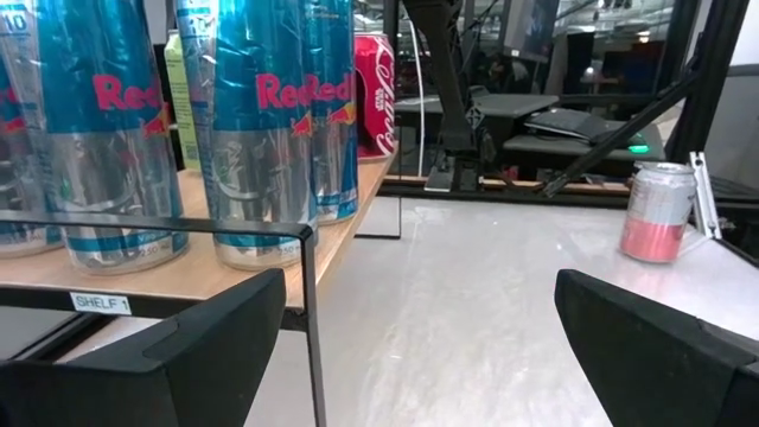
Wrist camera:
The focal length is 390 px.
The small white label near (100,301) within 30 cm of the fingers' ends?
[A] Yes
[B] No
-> A
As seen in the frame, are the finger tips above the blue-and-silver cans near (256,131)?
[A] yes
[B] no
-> B
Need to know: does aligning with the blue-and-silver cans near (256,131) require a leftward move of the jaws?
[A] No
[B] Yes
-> B
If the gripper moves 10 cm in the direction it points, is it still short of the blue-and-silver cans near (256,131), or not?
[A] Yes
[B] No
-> B
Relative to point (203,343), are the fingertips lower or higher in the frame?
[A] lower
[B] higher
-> B
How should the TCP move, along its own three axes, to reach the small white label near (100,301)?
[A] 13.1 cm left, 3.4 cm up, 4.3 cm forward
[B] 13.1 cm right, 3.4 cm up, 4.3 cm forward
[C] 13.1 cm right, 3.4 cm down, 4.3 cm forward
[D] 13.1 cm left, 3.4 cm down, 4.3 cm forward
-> D
